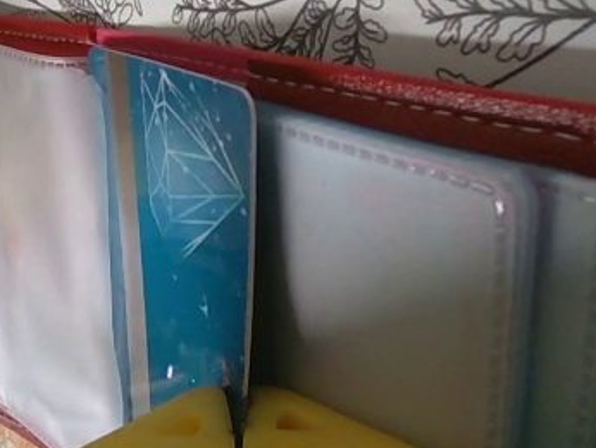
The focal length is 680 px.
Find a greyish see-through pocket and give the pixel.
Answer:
[386,288]

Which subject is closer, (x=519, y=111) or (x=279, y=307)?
(x=519, y=111)

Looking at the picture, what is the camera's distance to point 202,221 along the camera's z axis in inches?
3.74

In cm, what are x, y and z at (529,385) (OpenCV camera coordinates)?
(2.3, 1.6, 7.3)

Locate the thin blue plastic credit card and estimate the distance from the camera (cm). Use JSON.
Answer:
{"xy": [180, 254], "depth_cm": 10.1}

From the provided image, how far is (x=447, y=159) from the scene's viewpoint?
7.1cm

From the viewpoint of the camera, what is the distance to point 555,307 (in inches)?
2.70

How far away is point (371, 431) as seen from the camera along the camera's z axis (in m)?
0.078

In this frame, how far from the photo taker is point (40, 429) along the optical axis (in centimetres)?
16.2

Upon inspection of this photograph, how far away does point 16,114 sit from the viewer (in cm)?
13.2

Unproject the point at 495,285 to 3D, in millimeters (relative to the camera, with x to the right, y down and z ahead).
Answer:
(19, 6, 70)

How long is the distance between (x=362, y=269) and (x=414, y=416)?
18 millimetres

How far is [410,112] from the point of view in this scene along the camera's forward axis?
7.6cm

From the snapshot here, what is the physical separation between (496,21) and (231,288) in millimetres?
48

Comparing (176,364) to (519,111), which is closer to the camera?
(519,111)

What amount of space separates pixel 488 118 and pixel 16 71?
0.097 m

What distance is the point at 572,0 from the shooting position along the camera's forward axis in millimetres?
62

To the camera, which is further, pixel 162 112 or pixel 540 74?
pixel 162 112

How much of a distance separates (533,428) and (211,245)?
46mm
